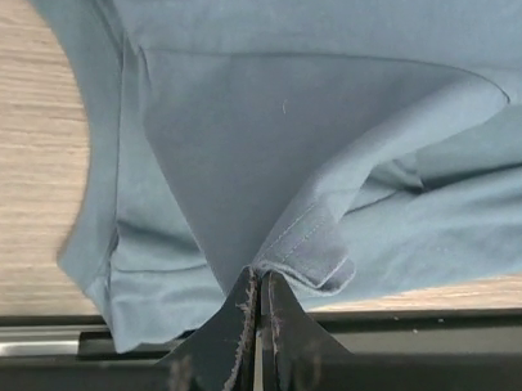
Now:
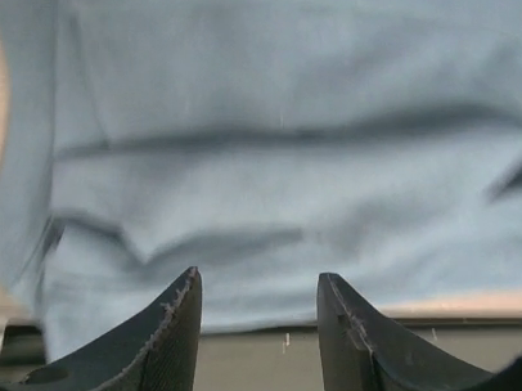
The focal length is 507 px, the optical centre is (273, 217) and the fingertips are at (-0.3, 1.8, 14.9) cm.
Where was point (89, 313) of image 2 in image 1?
[141, 298]
